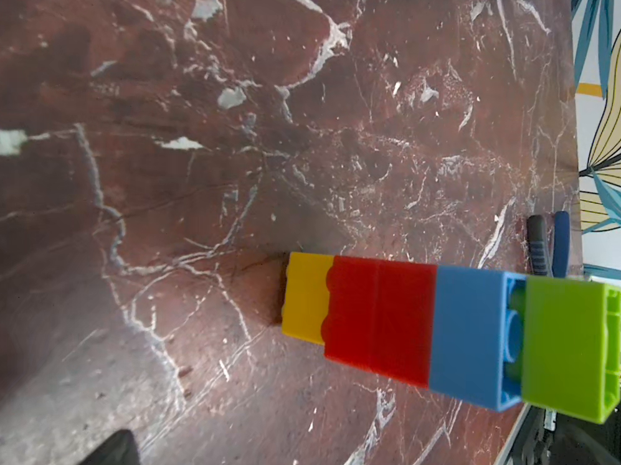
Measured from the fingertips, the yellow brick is seven centimetres away.
